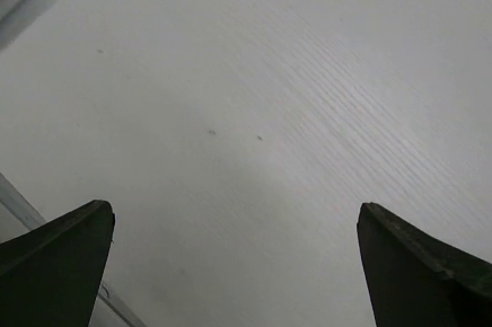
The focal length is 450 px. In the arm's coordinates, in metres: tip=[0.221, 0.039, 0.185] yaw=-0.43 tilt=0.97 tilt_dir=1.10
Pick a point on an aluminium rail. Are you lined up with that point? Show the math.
Aluminium rail: at (10, 214)
Spot straight below the gripper: (229, 204)
Offset right in the image ≈ -0.165 m
Offset up in the image ≈ -0.009 m
Image right, in the arm's axes = (cos(yaw), sin(yaw)) = (cos(-0.43), sin(-0.43)) = (0.909, -0.417)
Image up, in the arm's axes = (-sin(yaw), cos(yaw)) = (0.417, 0.909)
Move = offset right × image right + offset up × image up = -0.165 × (0.909, -0.417) + (-0.009) × (0.417, 0.909) = (-0.154, 0.061) m
Goal = tip + move = (0.221, 0.039) + (-0.154, 0.061) = (0.067, 0.100) m
Distance to move = √((-0.154)² + 0.061²) = 0.166 m
Lined up (within 0.02 m)? 0.166 ≥ 0.02, so no
